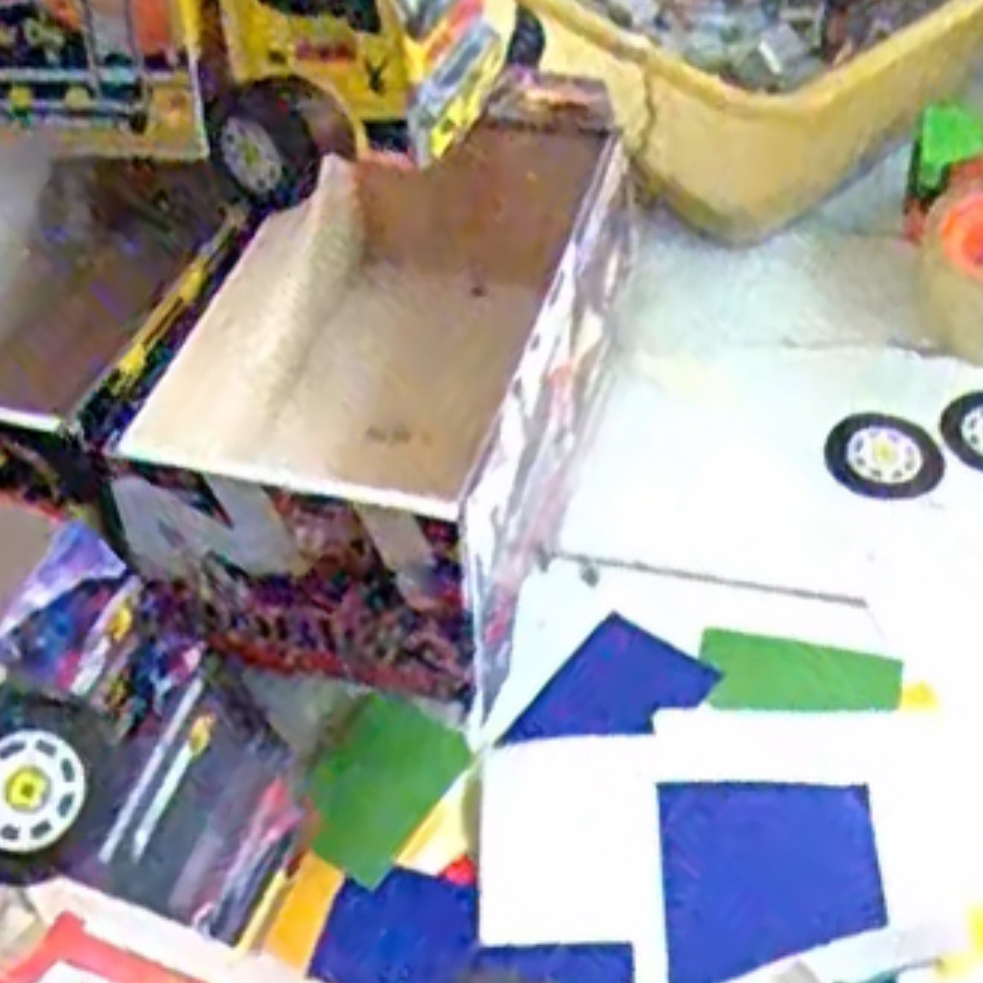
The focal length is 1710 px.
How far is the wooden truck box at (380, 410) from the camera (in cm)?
70.2
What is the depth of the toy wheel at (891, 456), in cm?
83.9
